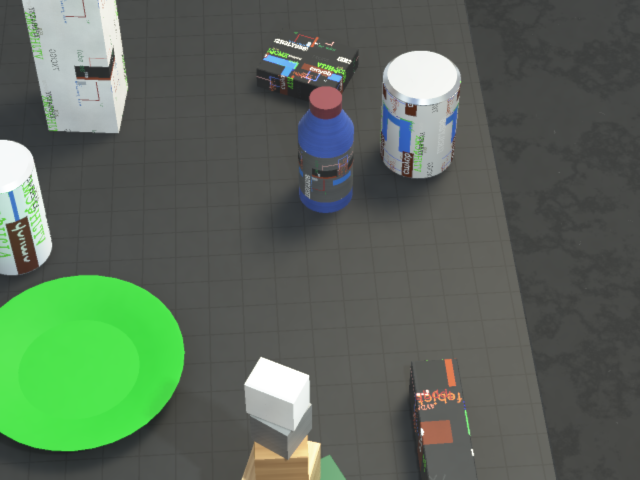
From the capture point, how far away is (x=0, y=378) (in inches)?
50.78

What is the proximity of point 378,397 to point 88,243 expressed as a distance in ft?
1.066

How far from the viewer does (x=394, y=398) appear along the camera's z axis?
1288 mm

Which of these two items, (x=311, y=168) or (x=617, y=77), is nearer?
(x=311, y=168)

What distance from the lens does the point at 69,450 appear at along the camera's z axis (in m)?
1.233

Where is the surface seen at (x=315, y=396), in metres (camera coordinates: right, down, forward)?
(-0.004, 0.137, 1.289)

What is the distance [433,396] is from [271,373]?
8.21 inches

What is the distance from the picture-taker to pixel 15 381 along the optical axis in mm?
1294

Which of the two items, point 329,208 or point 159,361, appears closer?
point 159,361

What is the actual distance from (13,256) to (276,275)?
24.3 cm

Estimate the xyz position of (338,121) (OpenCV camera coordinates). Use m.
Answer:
(0.017, -0.109, 1.352)

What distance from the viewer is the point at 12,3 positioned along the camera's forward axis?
162.6 centimetres

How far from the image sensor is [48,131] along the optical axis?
1.499m

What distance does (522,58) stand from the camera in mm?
2759

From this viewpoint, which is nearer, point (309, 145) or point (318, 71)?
point (309, 145)

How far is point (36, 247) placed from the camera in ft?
4.459

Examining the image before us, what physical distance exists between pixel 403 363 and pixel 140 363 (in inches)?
9.23
